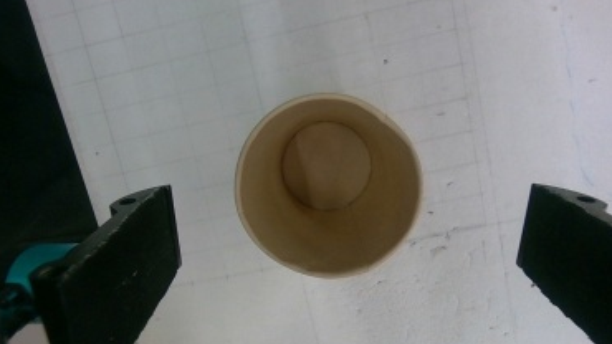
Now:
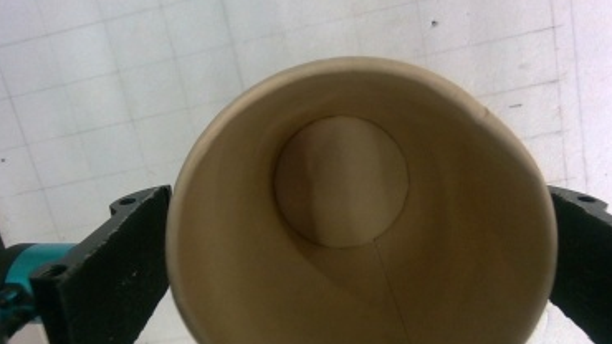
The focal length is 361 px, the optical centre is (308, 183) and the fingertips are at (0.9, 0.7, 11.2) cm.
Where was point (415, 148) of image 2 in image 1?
[372, 141]
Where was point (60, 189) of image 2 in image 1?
[135, 173]
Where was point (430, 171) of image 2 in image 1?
[380, 154]
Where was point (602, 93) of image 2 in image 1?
[495, 106]
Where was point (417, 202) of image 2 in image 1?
[375, 176]
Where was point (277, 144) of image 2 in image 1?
[283, 143]
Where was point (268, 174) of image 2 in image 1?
[278, 160]
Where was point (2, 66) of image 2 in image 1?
[101, 91]
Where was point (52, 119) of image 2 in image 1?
[132, 125]
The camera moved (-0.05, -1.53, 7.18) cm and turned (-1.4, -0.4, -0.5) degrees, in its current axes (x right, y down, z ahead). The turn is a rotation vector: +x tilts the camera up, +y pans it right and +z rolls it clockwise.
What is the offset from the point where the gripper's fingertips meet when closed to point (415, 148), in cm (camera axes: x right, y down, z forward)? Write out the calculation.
Match in image 1: (372, 141)
Lens distortion: small
Corrected for the turn = (372, 141) rotated by (1.4, 0.4, 0.5) degrees = (375, 133)
Parallax in x = 375 - 415 = -40 px
Pixels from centre = 375 - 308 = 67 px
Depth = (focal length × move right - pixels from centre × move ahead) / parallax = (361 × (-0.05) - 67 × 7.18) / (-40) = (-18.05 - 481.06) / (-40) = -499.11 / (-40) = 12.5 cm
Right of the camera = (x - centre x) × depth / focal length = (415 - 308) × 12.5 / 361 = 3.7 cm
Down from the camera = (y - centre y) × depth / focal length = (148 - 183) × 12.5 / 361 = -1.2 cm
Offset = (right, down, depth) - fingertips = (3.7, -1.2, 12.5) - (0.9, 0.7, 11.2) = (2.8, -1.9, 1.3) cm
Between the fingers? no
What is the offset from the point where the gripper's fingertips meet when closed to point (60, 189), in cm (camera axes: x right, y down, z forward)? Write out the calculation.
Match in image 1: (135, 173)
Lens distortion: small
Corrected for the turn = (135, 173) rotated by (1.4, 0.4, 0.5) degrees = (138, 163)
Parallax in x = 138 - 60 = 78 px
Pixels from centre = 138 - 308 = -170 px
Depth = (focal length × move right - pixels from centre × move ahead) / parallax = (361 × (-0.05) - (-170) × 7.18) / 78 = (-18.05 - (-1220.6)) / 78 = 1202.55 / 78 = 15.4 cm
Right of the camera = (x - centre x) × depth / focal length = (60 - 308) × 15.4 / 361 = -10.6 cm
Down from the camera = (y - centre y) × depth / focal length = (189 - 183) × 15.4 / 361 = 0.3 cm
Offset = (right, down, depth) - fingertips = (-10.6, 0.3, 15.4) - (0.9, 0.7, 11.2) = (-11.5, -0.4, 4.2) cm
Between the fingers? no
